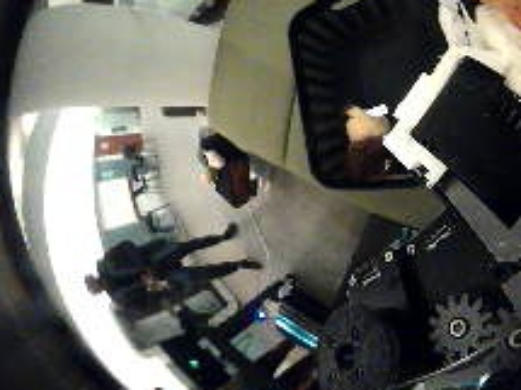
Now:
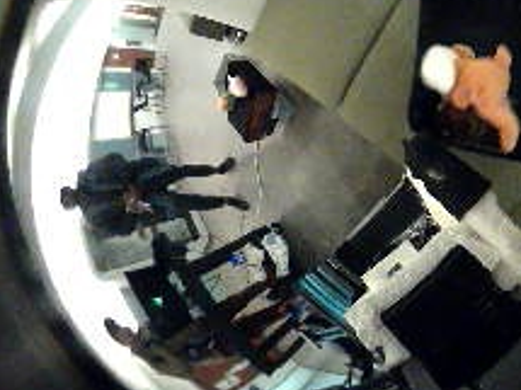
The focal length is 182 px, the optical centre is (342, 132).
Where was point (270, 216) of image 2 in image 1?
[281, 270]
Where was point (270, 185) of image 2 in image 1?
[273, 242]
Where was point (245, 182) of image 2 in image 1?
[252, 244]
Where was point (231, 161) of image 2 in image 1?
[233, 226]
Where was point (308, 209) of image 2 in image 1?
[312, 255]
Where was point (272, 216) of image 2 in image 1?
[283, 269]
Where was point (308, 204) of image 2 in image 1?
[310, 251]
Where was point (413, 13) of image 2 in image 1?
hidden
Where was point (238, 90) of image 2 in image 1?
[217, 162]
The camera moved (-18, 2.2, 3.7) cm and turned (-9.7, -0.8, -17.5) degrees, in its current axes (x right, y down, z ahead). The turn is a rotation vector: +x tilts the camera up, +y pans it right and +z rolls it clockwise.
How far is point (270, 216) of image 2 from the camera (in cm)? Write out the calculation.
Match in image 1: (281, 270)
Lens distortion: too large to triangulate
Depth: about 148.3 cm
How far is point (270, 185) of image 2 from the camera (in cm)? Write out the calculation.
Match in image 1: (273, 242)
Lens distortion: too large to triangulate
Depth: about 143.7 cm
